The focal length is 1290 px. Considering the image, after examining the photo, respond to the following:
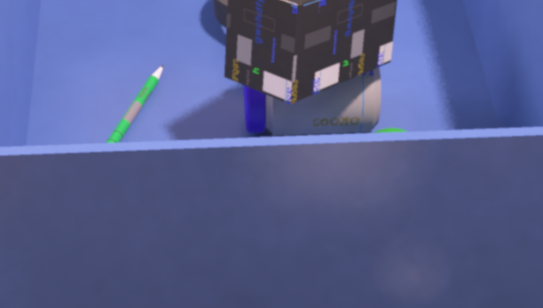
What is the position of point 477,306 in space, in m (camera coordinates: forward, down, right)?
(0.840, 0.100, 0.135)

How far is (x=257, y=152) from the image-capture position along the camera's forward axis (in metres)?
0.731

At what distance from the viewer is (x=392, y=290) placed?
823 mm

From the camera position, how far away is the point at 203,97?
1.086m

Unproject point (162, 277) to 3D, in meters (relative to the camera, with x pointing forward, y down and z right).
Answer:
(0.799, 0.076, -0.067)

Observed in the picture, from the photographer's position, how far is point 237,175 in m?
0.742

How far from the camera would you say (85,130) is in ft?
3.460

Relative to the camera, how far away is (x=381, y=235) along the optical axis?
0.786 m

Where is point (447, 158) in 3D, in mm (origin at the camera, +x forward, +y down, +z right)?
(744, 3, 102)

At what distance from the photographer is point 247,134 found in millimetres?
1053

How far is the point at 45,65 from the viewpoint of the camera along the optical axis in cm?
111.4

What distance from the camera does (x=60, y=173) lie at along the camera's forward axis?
2.401ft

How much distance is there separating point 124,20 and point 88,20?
0.033 meters
